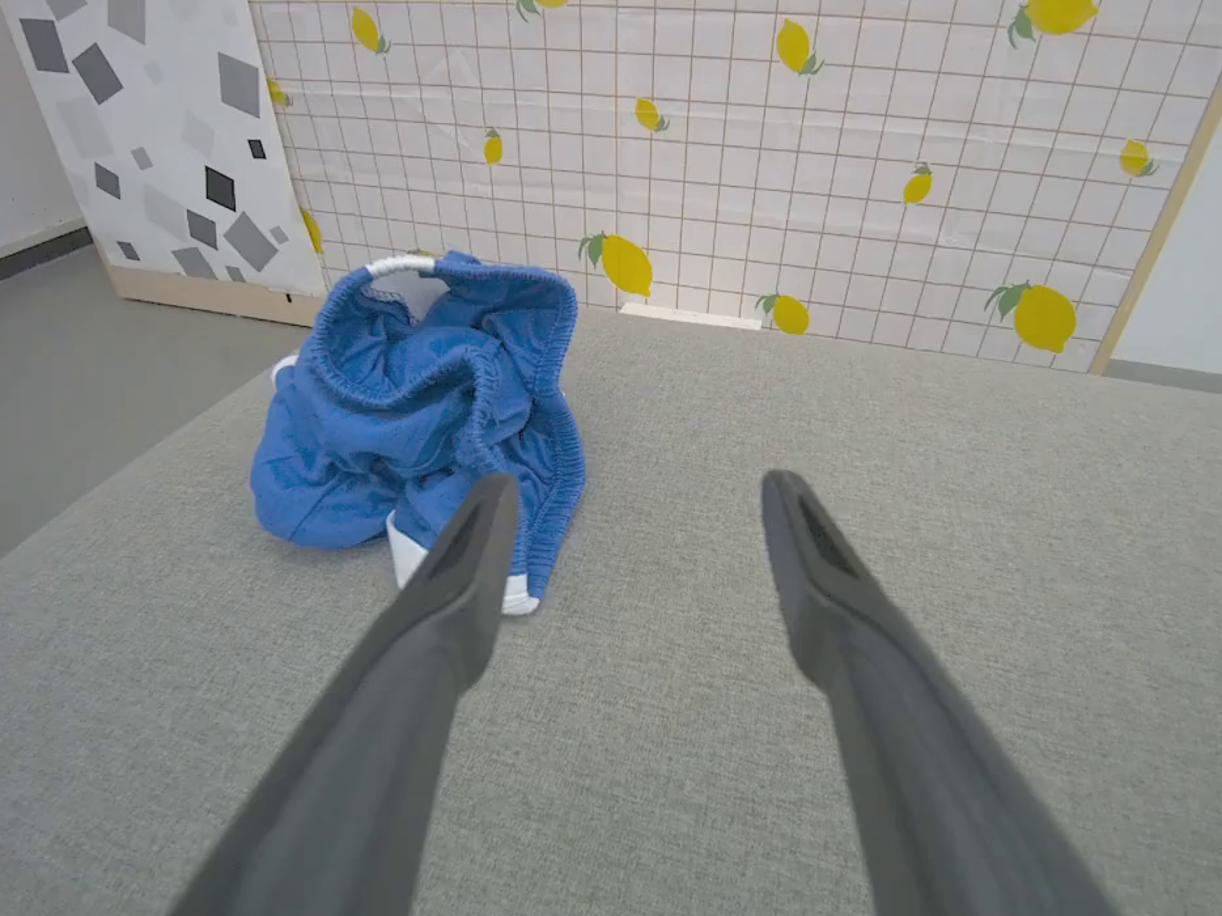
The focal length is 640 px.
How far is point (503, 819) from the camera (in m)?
0.193
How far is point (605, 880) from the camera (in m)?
0.180
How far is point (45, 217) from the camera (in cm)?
150.5
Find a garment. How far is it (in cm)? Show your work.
Location: (420, 405)
Opposite edges: (392, 567), (474, 257)
Size in pixels = sqrt((474 - 392)^2 + (567 - 257)^2) = 321 px
Actual size: about 13.0 cm
Depth = focal length * actual size / size in pixels = 640 * 13.0 / 321 = 25.9 cm
